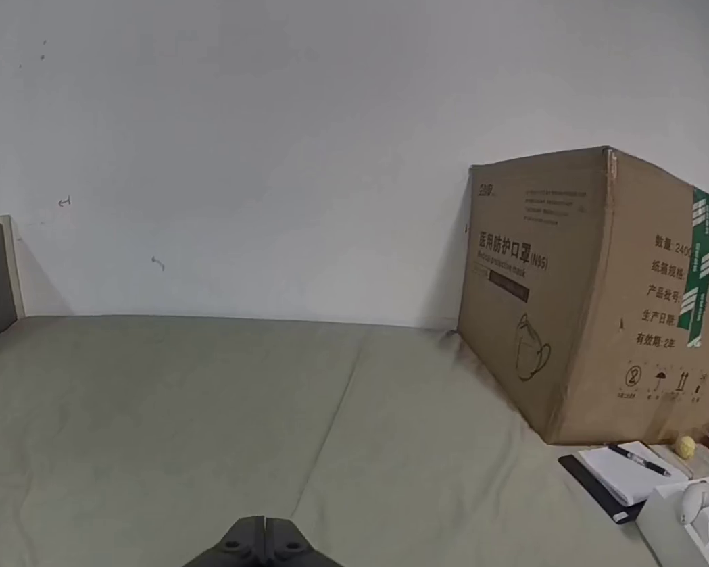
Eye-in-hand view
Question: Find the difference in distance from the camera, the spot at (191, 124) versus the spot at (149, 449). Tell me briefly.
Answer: 54.9 cm farther.

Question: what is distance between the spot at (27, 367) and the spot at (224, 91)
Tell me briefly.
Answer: Around 90.6 cm.

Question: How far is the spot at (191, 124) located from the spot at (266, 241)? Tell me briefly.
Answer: It comes to 41.4 cm.

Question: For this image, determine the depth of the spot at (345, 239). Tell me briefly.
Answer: Its depth is about 111.5 cm.

